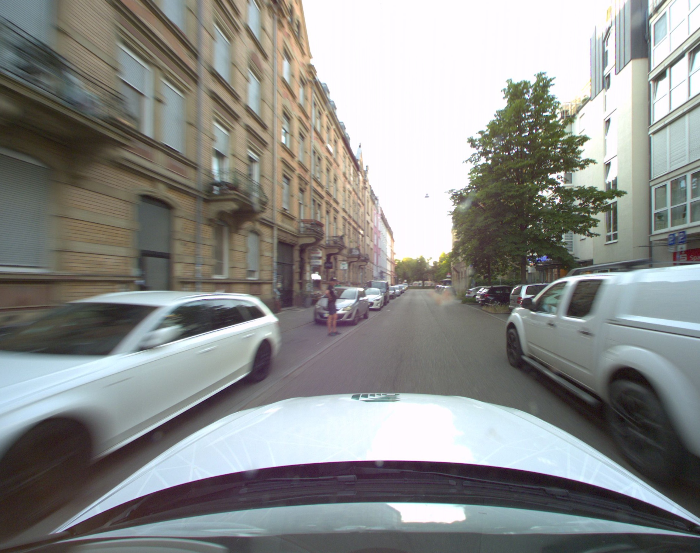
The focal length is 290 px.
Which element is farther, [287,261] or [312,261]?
[312,261]

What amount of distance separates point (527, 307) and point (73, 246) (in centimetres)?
896

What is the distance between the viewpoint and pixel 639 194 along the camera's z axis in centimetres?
1522

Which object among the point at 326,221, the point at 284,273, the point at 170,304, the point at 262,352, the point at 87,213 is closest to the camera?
the point at 170,304

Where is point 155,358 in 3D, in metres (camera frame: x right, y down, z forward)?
(-1.83, 0.77, 2.94)

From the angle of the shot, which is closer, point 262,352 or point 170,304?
point 170,304

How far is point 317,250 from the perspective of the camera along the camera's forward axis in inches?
785

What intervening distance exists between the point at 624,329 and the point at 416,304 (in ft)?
71.1

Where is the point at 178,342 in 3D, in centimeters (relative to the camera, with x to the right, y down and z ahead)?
(-177, 68, 321)

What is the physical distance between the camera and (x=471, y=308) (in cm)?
1972

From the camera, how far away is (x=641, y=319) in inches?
94.6

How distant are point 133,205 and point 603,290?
969cm

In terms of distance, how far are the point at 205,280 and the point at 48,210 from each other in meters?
4.34

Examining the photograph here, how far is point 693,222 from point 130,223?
20861 millimetres

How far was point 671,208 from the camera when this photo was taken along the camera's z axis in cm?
1291

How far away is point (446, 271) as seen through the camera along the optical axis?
77.7m

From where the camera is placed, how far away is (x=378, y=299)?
18.4 m

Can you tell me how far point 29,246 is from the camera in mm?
6047

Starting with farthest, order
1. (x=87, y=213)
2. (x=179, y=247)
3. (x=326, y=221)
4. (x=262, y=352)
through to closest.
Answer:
(x=326, y=221), (x=179, y=247), (x=87, y=213), (x=262, y=352)

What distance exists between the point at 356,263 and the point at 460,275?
26277 millimetres

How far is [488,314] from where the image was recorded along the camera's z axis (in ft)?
51.7

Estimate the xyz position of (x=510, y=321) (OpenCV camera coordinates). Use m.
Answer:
(3.18, 0.89, 5.60)

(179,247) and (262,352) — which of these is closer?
(262,352)
